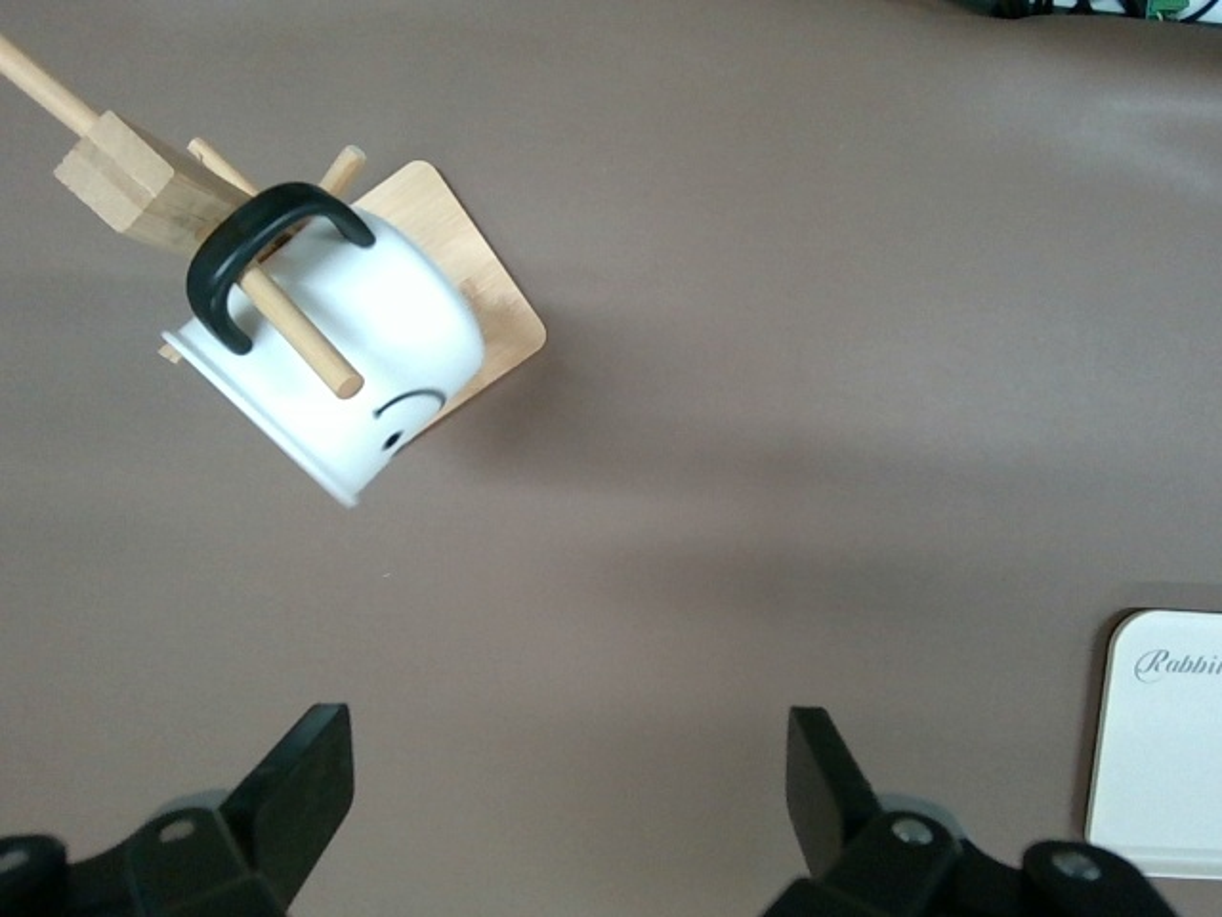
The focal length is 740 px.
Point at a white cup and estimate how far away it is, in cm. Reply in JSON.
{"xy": [379, 300], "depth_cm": 27.1}
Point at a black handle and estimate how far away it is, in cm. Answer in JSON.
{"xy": [277, 209], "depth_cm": 23.4}
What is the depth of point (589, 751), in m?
0.583
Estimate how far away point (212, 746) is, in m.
0.571
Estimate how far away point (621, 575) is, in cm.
57.2
